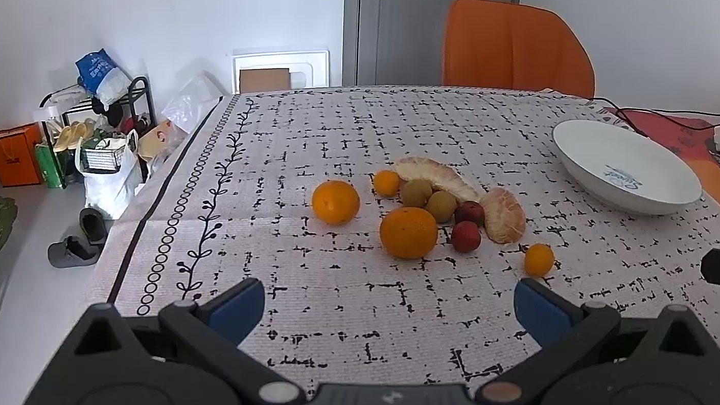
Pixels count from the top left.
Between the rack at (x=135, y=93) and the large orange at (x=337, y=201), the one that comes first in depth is the large orange.
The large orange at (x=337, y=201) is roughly four centimetres across.
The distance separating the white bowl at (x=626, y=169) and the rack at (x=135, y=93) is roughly one hundred eighty-nine centimetres.
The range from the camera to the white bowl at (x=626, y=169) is forty-three centimetres.
